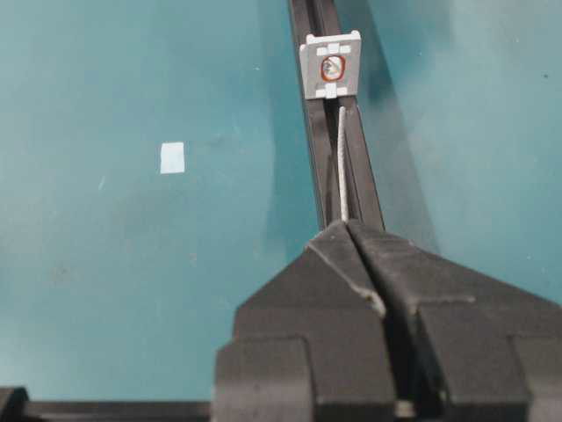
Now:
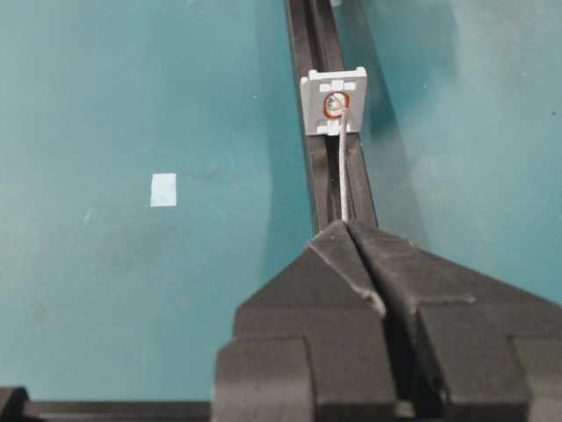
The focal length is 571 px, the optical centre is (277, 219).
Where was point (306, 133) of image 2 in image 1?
[306, 97]
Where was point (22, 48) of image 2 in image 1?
[30, 27]
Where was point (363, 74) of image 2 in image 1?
[357, 37]
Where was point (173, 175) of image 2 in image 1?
[180, 143]
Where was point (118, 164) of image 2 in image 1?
[127, 135]
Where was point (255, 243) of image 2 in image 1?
[259, 205]
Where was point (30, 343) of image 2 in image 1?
[51, 301]
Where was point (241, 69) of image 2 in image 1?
[243, 41]
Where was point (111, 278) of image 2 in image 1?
[124, 240]
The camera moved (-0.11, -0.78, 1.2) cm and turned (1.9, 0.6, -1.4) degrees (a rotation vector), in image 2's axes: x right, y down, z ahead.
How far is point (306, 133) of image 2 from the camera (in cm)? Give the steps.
In image 1: (306, 97)
Lens distortion: small
With the camera's turn undone = (306, 97) rotated by (-1.9, -0.6, 1.4) degrees = (303, 117)
Parallax in y = 117 − 133 = -16 px
Pixels from centre = 117 − 219 = -102 px
Depth = (focal length × move down − pixels from centre × move ahead) ÷ parallax = (571 × (-0.78) − (-102) × 1.2) ÷ (-16) = (-445.38 − (-122.4)) ÷ (-16) = -322.98 ÷ (-16) = 20.2 cm
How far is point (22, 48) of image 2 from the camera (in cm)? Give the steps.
In image 1: (30, 27)
Lens distortion: small
With the camera's turn undone = (30, 27) rotated by (-1.9, -0.6, 1.4) degrees = (30, 41)
Parallax in x = 30 − 22 = 8 px, too small to triangulate
Depth by eye ≈ 29.6 cm
